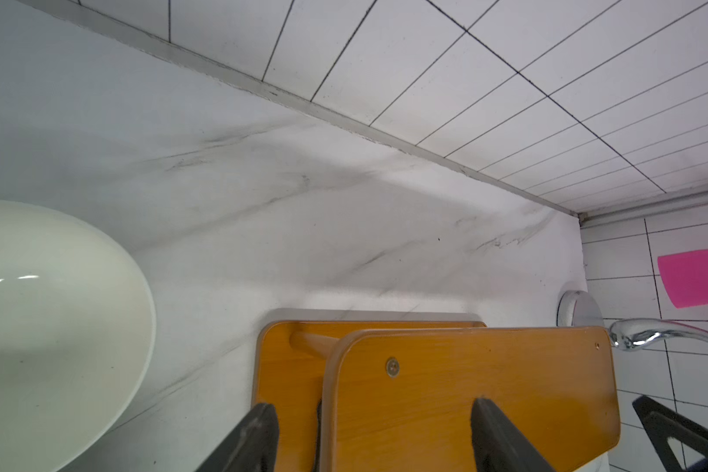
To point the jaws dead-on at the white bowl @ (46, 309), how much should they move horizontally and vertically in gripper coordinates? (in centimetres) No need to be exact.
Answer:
Go 19 centimetres left and 2 centimetres down.
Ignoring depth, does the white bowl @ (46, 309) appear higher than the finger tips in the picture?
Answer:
Yes.
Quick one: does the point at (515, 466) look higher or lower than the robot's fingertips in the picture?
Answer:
In the picture, the point at (515, 466) appears lower than the robot's fingertips.
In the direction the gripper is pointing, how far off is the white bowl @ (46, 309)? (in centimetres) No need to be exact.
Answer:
8 centimetres forward.
